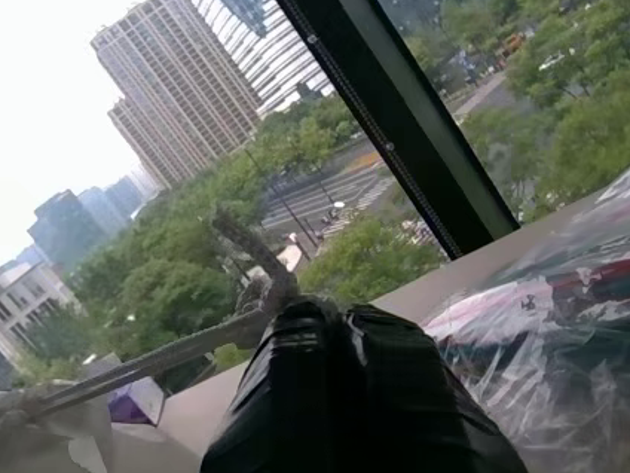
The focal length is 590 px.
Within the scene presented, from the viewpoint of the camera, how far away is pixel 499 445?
0.214 ft

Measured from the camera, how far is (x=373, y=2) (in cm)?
97.7

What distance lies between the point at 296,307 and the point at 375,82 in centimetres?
90.9

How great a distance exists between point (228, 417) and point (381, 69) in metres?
0.928

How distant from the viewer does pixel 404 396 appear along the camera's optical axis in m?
0.068

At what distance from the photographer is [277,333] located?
8.2 cm

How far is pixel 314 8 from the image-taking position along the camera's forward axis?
3.048 ft

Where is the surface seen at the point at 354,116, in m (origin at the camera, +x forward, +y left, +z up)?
(1.092, -0.070, 0.217)

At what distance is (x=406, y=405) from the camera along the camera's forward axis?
6.7cm

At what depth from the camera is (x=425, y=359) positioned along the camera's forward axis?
75 mm

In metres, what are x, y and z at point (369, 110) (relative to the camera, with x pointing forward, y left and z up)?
(0.988, -0.087, 0.206)

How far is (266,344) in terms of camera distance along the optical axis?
81mm

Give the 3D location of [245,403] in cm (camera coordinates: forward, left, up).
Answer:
(6.9, 0.8, -2.0)

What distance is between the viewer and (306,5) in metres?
0.930
